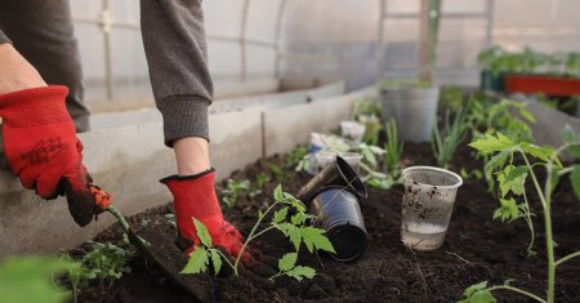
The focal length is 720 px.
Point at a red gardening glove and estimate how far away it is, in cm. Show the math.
Position in the image: (203, 210)
Edges: (175, 175), (242, 258)
Span in pixels = sqrt((242 - 175)^2 + (258 - 175)^2) = 107 px
Actual span ≈ 16.6 cm
Distance = focal length * actual span / span in pixels = 720 * 16.6 / 107 = 111.7 cm
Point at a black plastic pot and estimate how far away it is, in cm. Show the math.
Position in the image: (340, 222)
Edges: (326, 188), (356, 258)
Span in pixels = sqrt((356 - 326)^2 + (258 - 188)^2) = 76 px
Actual span ≈ 12.4 cm
Distance = focal length * actual span / span in pixels = 720 * 12.4 / 76 = 117.5 cm
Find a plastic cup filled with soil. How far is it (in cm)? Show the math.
Position in the image: (427, 205)
Edges: (419, 249), (435, 168)
Span in pixels = sqrt((435 - 419)^2 + (249 - 168)^2) = 83 px
Actual span ≈ 14.1 cm
Distance = focal length * actual span / span in pixels = 720 * 14.1 / 83 = 122.3 cm
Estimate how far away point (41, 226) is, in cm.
115.8
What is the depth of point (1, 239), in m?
1.100
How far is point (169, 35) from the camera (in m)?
1.146
